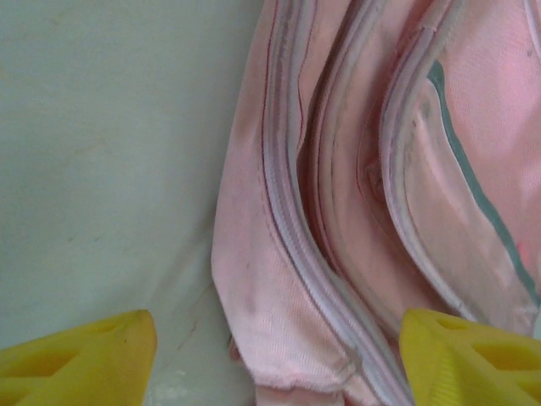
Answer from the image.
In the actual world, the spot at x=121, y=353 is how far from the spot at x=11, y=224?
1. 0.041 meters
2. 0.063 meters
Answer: 2. 0.063 meters
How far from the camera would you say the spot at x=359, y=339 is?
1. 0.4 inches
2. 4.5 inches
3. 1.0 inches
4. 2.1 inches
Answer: 2. 4.5 inches
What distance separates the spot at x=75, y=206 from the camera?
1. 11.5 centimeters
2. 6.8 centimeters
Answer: 1. 11.5 centimeters
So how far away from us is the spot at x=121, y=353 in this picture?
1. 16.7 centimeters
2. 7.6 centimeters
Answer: 2. 7.6 centimeters
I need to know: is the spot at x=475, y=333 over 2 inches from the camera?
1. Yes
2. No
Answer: 1. Yes
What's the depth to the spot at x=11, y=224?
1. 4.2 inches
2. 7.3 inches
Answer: 1. 4.2 inches
